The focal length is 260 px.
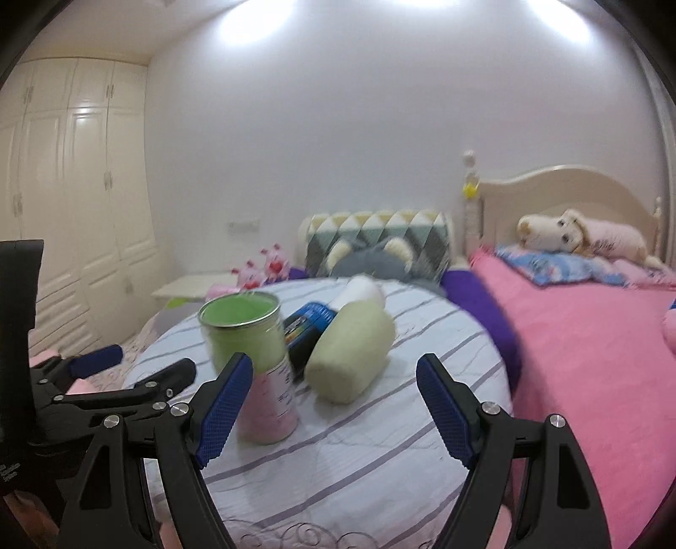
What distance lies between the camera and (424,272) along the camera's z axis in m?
1.036

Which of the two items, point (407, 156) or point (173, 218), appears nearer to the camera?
point (407, 156)

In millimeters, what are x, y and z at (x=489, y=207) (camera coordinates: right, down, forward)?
(758, -400, 1060)

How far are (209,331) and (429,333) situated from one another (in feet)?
0.961

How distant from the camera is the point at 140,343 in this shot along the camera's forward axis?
1184mm

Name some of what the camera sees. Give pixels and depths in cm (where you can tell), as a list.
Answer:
- blue can [306,325]: 30.8 cm
- pale green cup [355,359]: 24.0 cm
- pink bed [592,359]

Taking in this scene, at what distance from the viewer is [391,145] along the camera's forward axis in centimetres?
110.5

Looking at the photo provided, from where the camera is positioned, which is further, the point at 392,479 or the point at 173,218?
the point at 173,218

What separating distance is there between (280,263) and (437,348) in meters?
0.857

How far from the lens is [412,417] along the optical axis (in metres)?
0.218

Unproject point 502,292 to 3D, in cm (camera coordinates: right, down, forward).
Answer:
(58.9, 1.0, 77.1)

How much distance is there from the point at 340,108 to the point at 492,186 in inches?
32.74

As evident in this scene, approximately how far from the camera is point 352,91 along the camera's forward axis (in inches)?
40.37

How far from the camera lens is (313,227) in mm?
1242

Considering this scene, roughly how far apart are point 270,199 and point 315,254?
0.476 m

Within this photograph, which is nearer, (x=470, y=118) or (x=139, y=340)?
(x=470, y=118)

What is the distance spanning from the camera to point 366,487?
0.155 m

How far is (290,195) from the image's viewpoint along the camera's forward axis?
1.348 metres
